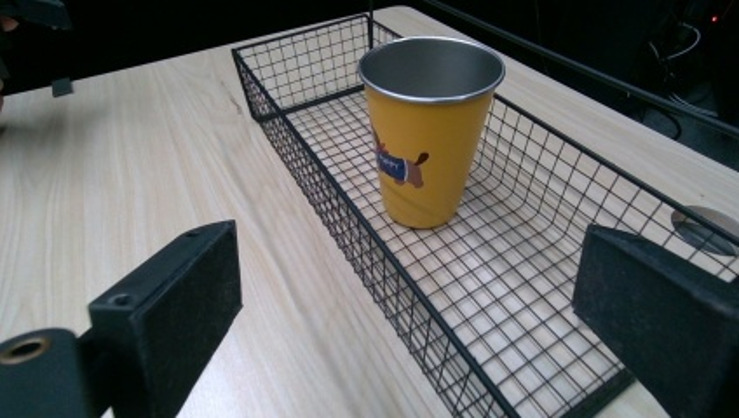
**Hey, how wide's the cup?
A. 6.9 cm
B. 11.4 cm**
A. 6.9 cm

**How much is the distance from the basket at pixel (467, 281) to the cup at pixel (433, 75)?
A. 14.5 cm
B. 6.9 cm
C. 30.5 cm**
A. 14.5 cm

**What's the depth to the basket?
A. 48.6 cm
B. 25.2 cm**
B. 25.2 cm

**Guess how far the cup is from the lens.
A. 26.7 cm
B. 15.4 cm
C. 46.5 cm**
A. 26.7 cm

